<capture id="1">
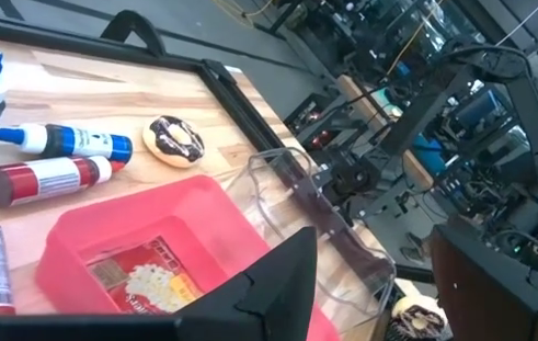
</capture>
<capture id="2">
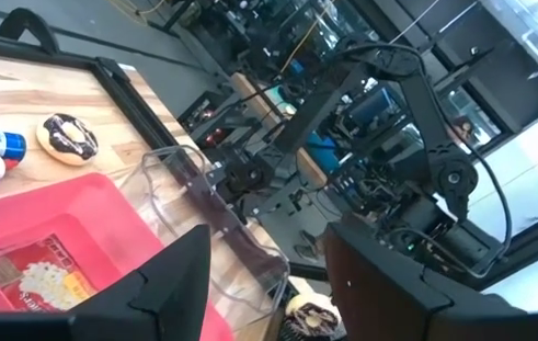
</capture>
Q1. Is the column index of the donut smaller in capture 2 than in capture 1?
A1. yes

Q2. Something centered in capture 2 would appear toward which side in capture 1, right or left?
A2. right

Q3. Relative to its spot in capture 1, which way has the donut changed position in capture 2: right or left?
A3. left

